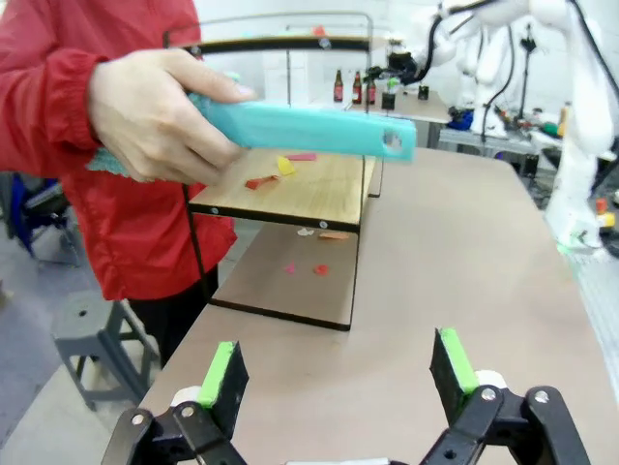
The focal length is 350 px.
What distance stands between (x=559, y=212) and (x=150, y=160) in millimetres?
1025

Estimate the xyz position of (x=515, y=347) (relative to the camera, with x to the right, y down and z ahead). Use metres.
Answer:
(0.272, 0.146, 0.406)

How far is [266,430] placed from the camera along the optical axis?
0.324m

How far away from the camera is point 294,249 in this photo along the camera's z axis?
0.601 meters

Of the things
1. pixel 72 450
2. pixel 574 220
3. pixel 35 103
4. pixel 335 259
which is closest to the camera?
pixel 35 103

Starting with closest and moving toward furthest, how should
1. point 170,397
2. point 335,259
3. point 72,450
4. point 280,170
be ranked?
point 170,397 < point 280,170 < point 335,259 < point 72,450

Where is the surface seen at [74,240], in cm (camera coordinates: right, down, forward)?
(-169.8, 1.2, 208.0)

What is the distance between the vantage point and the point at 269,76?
2.026m

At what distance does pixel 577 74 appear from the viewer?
1.992 feet

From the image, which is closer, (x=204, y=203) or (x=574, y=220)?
(x=204, y=203)

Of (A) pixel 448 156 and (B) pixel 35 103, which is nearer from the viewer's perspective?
(B) pixel 35 103

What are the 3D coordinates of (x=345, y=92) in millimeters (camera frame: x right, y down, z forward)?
(198, -940, 2120)

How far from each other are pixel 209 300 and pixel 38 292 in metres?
1.944

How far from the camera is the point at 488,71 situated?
1.638 metres

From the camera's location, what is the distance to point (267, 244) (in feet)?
2.010

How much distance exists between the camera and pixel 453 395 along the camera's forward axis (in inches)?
4.01

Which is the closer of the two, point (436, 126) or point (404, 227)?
point (404, 227)

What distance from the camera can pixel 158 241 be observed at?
0.555 m

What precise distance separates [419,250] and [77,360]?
4.480 feet

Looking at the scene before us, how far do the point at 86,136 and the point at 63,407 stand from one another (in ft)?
4.755

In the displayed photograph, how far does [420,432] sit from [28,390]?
1.685m

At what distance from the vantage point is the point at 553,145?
1.628 meters

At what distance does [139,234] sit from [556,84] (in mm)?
3889
